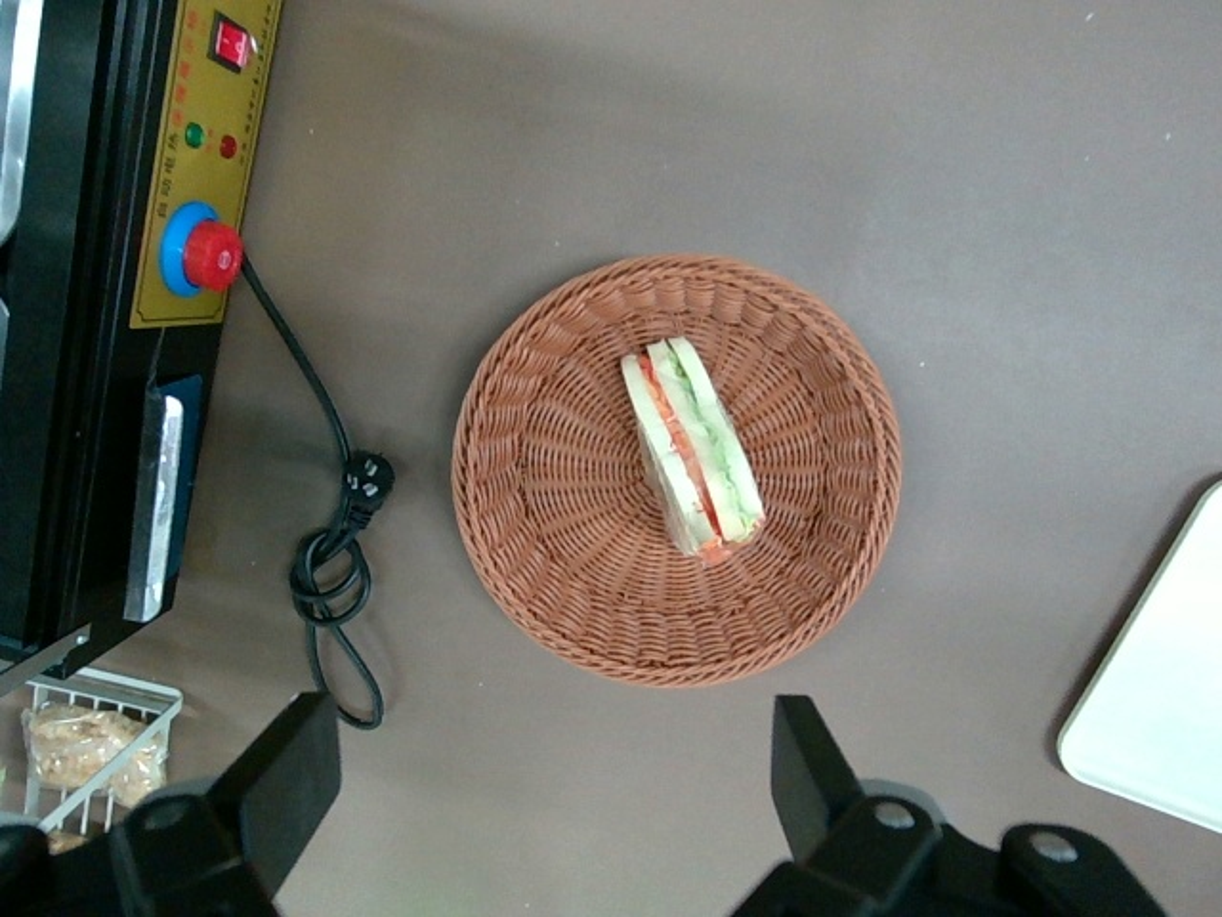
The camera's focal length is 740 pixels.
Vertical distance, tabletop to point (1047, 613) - 0.000 m
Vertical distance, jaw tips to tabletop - 0.383 m
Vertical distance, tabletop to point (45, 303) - 0.150 m
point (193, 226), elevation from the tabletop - 0.083 m
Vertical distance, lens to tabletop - 0.529 m
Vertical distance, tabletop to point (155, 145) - 0.116 m
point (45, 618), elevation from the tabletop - 0.143 m
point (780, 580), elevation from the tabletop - 0.019 m
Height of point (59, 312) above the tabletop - 0.150 m
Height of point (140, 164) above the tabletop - 0.123 m
